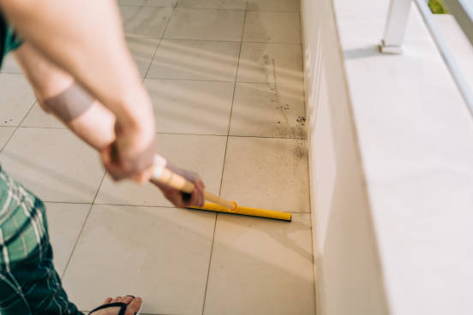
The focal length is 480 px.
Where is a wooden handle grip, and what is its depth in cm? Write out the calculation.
Pixel: (189, 187)
Endpoints: (155, 173), (236, 207)
Size in pixels = √((236 − 155)² + (207 − 173)²) = 88 px
Real size ≈ 27.7 cm
Distance from the camera = focal length × real size / size in pixels = 480 × 27.7 / 88 = 151.1 cm
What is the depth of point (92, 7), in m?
0.97
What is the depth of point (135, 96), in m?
1.14
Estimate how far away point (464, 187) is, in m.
1.26
